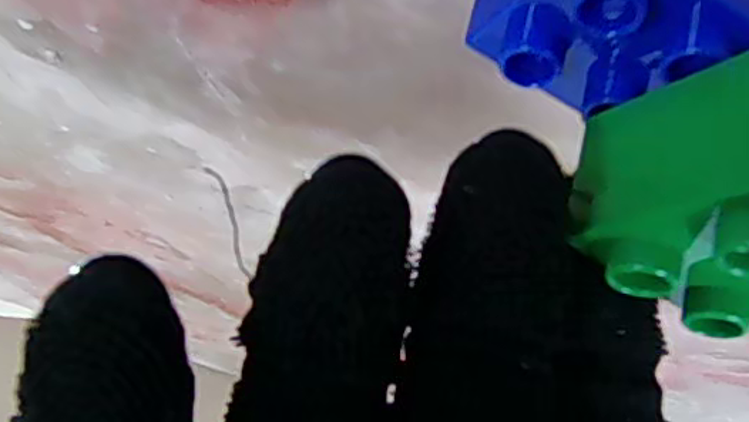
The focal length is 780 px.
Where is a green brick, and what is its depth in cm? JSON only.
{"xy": [695, 160], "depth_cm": 9.5}
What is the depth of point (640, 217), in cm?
10.0
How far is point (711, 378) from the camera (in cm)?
28.8
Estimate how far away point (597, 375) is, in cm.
11.1
